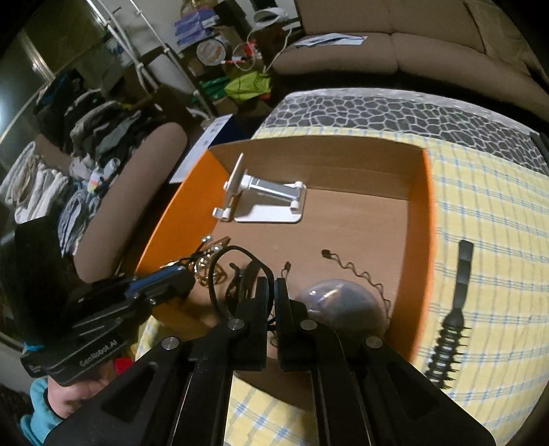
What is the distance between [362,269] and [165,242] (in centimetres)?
25.3

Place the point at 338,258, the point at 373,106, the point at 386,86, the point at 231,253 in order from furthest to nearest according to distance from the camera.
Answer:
the point at 386,86 > the point at 373,106 > the point at 231,253 > the point at 338,258

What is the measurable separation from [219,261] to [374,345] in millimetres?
264

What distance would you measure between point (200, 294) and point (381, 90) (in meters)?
0.580

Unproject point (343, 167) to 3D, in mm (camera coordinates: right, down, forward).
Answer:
(87, -70, 252)

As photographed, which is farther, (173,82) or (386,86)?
(173,82)

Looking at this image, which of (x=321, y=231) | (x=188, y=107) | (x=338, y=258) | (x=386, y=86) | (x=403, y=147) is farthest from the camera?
(x=188, y=107)

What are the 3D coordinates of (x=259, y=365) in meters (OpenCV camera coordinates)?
(-0.005, 0.051, 0.063)

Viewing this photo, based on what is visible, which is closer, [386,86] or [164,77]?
[386,86]

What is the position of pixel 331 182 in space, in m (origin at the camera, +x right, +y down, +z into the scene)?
(0.079, -0.056, 0.281)

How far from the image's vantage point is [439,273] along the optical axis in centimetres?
18.1

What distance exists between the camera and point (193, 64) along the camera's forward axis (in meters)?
1.242

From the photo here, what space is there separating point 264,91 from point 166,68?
76.0cm

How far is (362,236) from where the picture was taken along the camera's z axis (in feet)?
0.796

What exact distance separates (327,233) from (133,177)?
70.9 centimetres

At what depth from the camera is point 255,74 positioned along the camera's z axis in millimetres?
1006

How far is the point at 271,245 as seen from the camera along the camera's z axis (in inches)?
11.13

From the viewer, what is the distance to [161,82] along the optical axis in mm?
1156

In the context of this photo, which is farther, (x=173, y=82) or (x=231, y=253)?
(x=173, y=82)

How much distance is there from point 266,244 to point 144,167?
64.3cm

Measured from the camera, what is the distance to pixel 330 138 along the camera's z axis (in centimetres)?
22.6

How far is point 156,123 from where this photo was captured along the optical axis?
0.750 metres

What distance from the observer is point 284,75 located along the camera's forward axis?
35.29 inches
